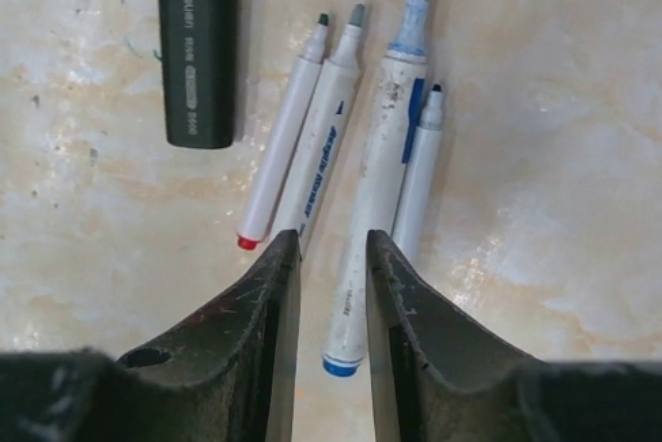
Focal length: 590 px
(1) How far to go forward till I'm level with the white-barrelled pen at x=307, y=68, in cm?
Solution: 6.8 centimetres
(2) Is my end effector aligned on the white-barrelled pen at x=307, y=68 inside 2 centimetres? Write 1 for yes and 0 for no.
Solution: 1
